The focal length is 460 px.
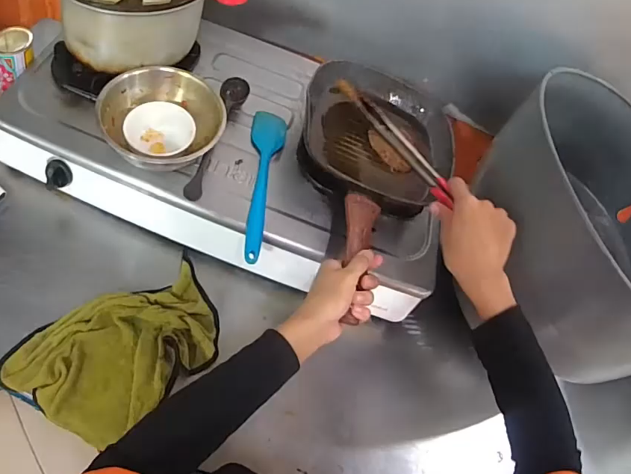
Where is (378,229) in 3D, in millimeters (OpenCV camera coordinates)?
(90, -9, 652)

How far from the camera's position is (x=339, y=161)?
2.109 ft

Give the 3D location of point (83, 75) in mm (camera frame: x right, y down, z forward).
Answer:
(-362, -245, 620)

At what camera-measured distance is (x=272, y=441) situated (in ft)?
1.888

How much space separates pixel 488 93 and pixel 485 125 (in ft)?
0.288

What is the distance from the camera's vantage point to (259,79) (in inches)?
27.89

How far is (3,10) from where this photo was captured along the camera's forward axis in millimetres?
770

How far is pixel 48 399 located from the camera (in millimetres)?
482

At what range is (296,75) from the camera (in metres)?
0.743

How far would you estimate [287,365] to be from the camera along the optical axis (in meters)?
0.436

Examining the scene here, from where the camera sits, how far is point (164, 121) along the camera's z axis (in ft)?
1.887

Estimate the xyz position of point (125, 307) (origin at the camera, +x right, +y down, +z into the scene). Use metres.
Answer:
(-0.246, 0.098, 0.563)

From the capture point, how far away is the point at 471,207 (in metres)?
0.482

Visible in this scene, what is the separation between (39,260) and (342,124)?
49.8cm

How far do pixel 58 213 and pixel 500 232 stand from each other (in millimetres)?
591
